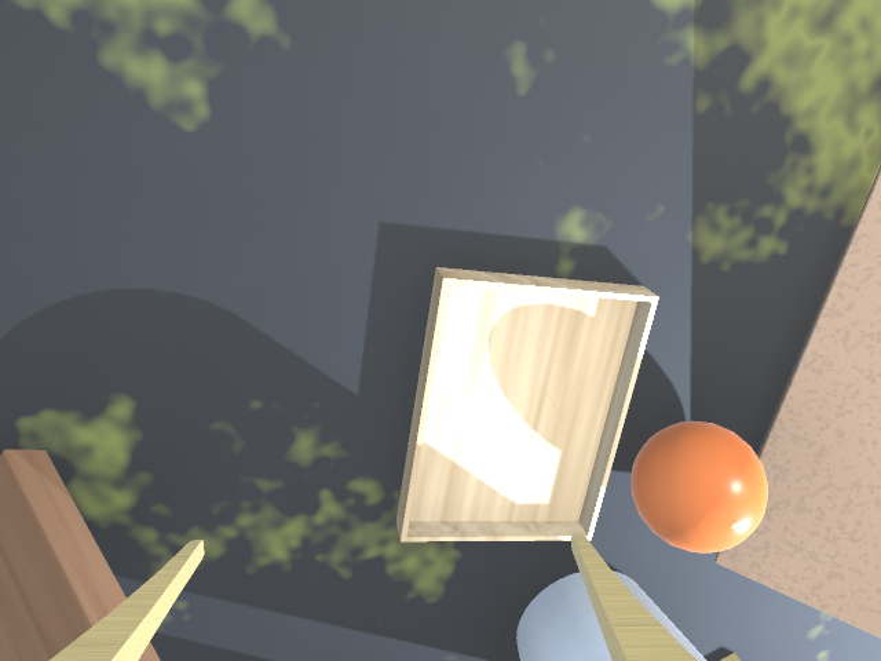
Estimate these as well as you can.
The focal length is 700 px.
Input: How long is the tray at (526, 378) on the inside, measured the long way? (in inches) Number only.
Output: 3.5
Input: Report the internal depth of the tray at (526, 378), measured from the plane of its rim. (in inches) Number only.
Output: 0.3
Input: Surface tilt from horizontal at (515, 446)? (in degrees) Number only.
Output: 0
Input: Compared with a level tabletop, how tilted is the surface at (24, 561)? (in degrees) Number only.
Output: 49
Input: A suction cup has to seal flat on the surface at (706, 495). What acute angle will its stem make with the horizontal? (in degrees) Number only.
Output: 53
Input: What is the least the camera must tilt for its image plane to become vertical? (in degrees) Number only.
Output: 65
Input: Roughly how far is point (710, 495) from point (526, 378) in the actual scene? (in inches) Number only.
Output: 2.6
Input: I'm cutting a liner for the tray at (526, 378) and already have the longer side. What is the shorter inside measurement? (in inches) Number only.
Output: 2.6
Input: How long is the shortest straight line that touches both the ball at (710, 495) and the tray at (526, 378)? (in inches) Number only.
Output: 0.3
